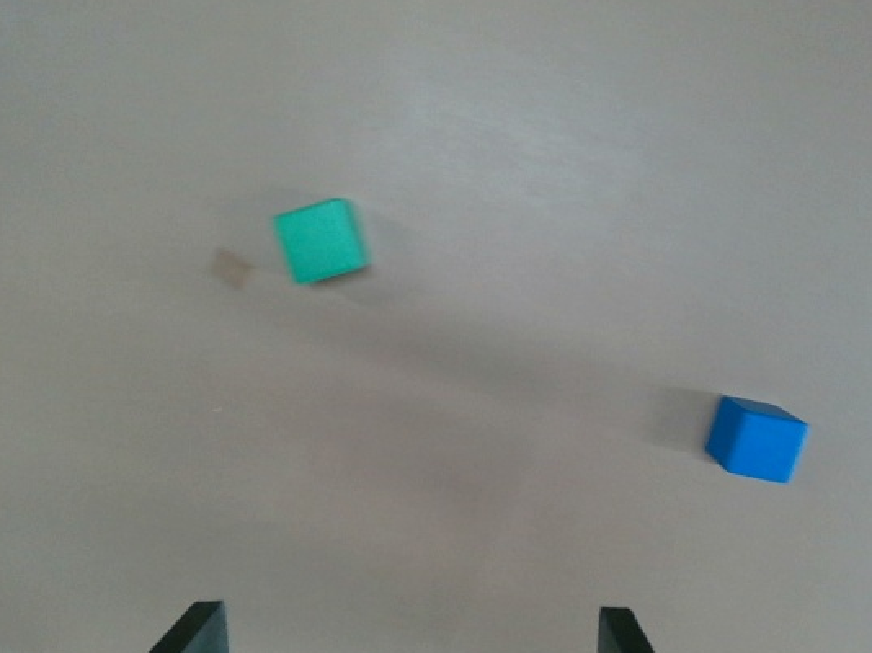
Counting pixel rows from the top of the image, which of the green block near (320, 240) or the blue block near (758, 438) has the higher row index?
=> The blue block
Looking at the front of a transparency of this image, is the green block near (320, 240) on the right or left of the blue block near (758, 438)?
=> Left
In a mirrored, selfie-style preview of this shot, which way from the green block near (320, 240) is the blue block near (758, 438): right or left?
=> Left
